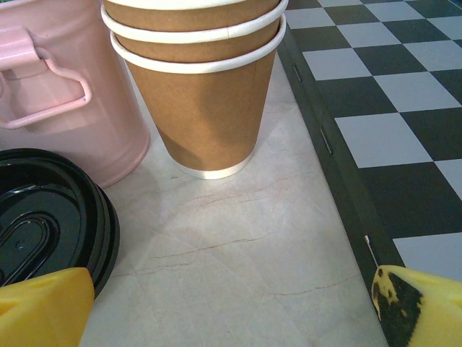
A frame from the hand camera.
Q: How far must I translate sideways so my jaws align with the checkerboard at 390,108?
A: It comes to 9.9 cm to the right.
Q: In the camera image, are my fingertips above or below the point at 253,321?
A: In the camera image, the fingertips are above the point at 253,321.
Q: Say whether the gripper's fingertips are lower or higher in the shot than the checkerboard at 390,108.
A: The gripper's fingertips are lower in the shot.
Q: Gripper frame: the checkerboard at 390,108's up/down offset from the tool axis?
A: Nudge it 3.2 cm up.
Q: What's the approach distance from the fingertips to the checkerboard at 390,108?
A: I'd say 10.7 cm.
